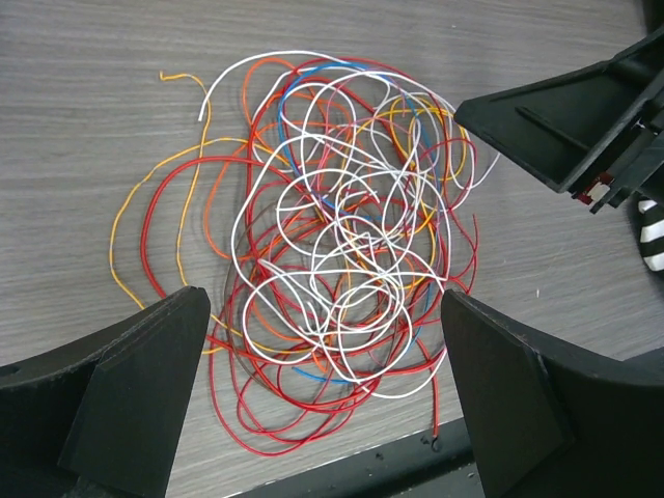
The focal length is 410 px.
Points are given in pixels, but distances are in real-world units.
The distance of point (295, 31) from point (91, 283) is about 24.6 centimetres.
distance from point (481, 218) to point (462, 267) is roughly 5.4 centimetres
In this image, the depth of point (295, 144) is roughly 31.9 centimetres.
The camera sees point (250, 27) at a depth of 31.5 centimetres.
Weighing point (481, 218) against point (91, 283) for camera distance, the nearer is point (91, 283).
The camera depth at point (462, 267) is 37.8 centimetres.
Point (0, 362) appears at a camera distance of 23.9 centimetres.
The distance from the camera to point (295, 31) is 33.0 centimetres.
